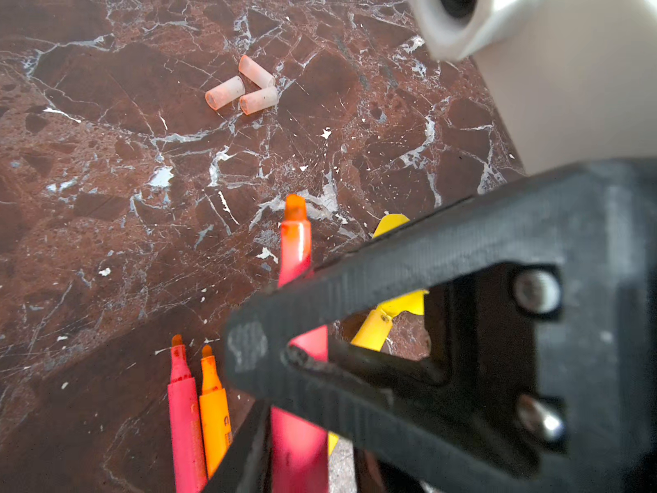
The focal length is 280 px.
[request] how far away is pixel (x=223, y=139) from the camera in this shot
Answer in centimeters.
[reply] Pixel (x=223, y=139) sits about 24cm away.
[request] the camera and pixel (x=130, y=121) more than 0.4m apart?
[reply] No.
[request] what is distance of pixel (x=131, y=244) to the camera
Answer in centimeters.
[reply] Somewhere near 19cm.
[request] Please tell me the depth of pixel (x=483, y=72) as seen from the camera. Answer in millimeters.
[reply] The camera is 84mm from pixel (x=483, y=72).
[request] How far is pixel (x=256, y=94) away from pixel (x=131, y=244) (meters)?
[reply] Estimated: 0.16m.
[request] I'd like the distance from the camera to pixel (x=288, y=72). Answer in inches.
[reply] It's 12in away.
